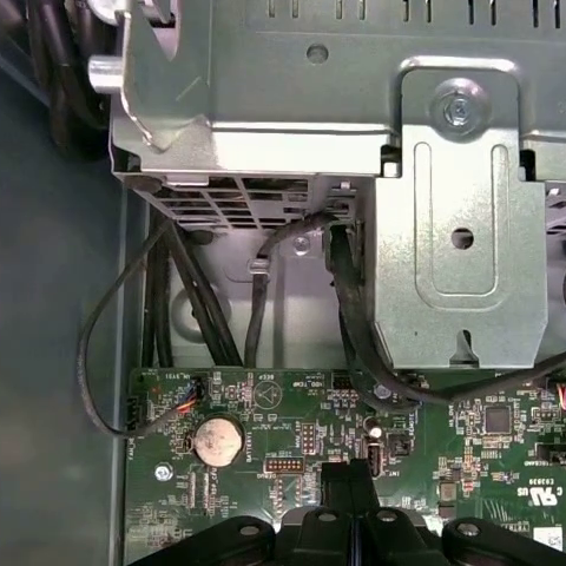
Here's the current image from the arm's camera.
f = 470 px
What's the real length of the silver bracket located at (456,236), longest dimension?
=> 7.7 cm
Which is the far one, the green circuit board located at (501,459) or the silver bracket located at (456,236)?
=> the green circuit board
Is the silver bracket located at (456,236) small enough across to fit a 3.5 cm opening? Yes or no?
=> no
